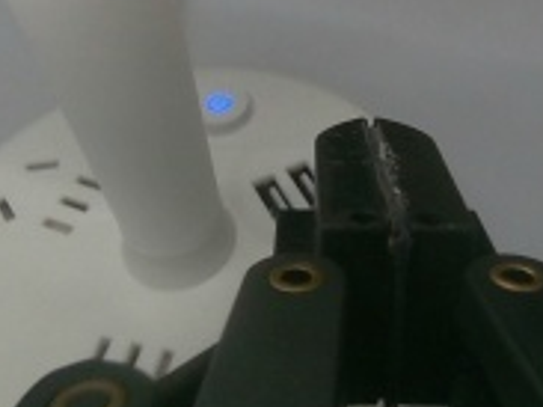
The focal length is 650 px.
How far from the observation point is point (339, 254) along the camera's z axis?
79 mm

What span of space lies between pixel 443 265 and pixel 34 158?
115 millimetres

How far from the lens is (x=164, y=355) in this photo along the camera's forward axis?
128 millimetres

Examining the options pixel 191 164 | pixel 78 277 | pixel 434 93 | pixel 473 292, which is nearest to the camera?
pixel 473 292

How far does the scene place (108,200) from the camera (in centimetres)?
12.1

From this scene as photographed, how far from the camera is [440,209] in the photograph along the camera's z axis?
81 millimetres

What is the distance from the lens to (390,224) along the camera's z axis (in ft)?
0.26

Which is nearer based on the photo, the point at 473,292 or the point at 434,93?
the point at 473,292

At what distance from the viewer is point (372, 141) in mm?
101

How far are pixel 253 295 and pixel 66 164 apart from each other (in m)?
0.10

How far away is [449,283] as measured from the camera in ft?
0.26

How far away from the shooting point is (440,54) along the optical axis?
8.68 inches

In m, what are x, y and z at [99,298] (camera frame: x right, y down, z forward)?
(-0.035, 0.019, 0.136)

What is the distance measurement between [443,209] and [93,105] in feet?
0.17

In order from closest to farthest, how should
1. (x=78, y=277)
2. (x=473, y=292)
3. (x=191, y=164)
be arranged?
(x=473, y=292) < (x=191, y=164) < (x=78, y=277)

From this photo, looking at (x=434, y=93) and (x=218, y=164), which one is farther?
(x=434, y=93)

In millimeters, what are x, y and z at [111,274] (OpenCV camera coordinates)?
(-33, 15, 139)

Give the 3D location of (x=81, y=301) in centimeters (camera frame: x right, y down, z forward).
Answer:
(-3.8, 2.0, 13.6)

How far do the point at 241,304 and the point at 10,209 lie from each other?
10.0cm

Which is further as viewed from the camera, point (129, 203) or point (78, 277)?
point (78, 277)

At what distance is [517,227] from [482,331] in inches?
4.59

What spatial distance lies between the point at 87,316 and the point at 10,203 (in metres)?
0.04

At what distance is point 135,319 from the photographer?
13.2 cm
